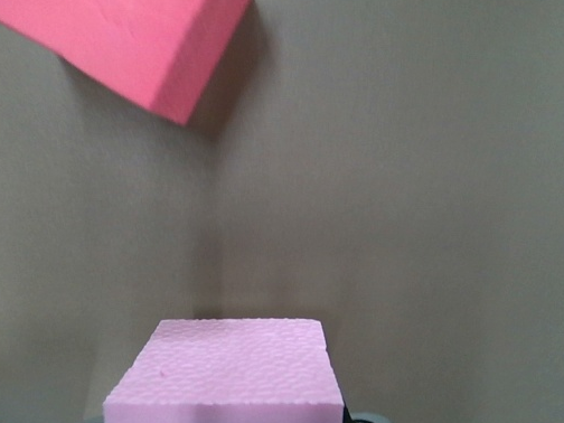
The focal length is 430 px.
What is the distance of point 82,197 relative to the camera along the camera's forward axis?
0.183 m

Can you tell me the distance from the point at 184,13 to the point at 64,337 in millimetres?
151

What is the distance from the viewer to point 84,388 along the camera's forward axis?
194mm

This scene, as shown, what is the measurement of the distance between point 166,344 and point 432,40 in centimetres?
15.4

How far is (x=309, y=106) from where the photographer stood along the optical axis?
0.180 metres

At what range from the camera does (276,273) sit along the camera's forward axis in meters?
0.189

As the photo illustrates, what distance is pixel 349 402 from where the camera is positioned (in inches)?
7.80

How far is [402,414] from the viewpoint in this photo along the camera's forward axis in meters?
0.200

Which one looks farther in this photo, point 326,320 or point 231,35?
point 326,320

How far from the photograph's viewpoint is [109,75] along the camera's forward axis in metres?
0.121

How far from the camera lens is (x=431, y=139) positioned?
0.185 m

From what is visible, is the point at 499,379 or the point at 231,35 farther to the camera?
the point at 499,379

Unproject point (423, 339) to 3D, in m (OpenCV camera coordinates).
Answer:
(0.064, 0.058, 0.196)

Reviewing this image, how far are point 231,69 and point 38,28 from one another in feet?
0.243

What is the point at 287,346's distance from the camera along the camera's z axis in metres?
0.132

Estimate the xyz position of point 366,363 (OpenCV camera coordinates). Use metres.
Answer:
(0.038, 0.069, 0.196)

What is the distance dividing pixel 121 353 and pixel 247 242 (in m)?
0.078

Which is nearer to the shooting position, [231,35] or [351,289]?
[231,35]

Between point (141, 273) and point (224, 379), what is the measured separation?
92 mm

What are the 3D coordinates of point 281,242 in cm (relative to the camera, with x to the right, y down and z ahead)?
(0.0, 1.3, 18.8)

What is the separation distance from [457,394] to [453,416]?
1.2 centimetres
